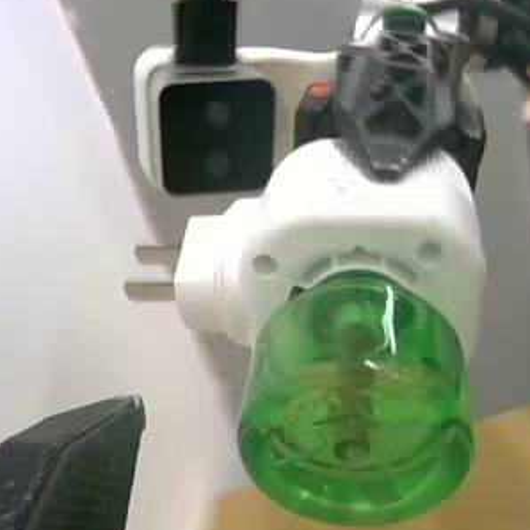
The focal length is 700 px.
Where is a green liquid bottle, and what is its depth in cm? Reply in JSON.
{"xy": [356, 427], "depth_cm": 12.7}
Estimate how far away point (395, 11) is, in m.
0.211
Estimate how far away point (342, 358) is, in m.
0.125
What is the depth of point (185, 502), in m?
0.550
